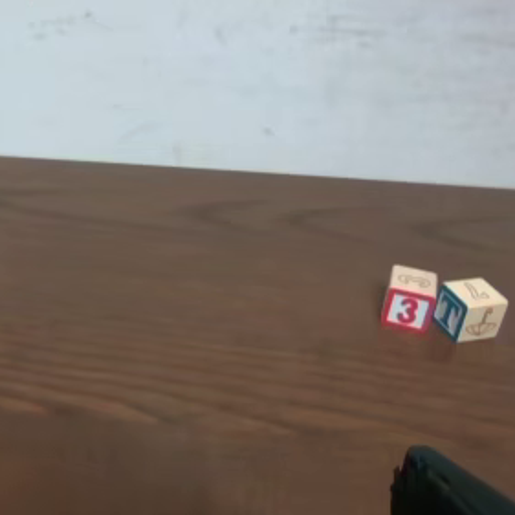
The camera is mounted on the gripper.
(1) Is the ball-marked block near (405, 316) too wide for fingers limited to a 2.2 in opening? Write 1 for yes and 0 for no.
Solution: 0
(2) Identify the direction, left or right, in which the ball-marked block near (405, 316) must move to be horizontally centred in the picture.
Solution: left
